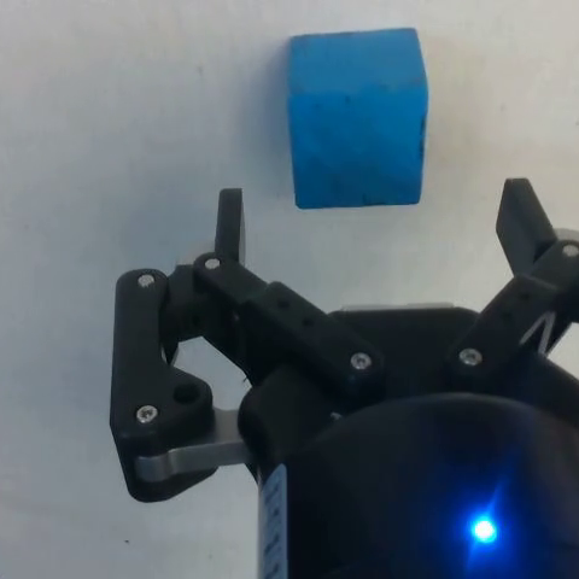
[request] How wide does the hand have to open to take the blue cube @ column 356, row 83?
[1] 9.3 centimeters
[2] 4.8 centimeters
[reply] 2
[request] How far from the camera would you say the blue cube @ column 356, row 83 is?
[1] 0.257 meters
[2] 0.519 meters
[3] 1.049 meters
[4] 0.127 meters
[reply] 1
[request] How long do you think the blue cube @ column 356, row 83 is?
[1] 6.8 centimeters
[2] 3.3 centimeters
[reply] 1
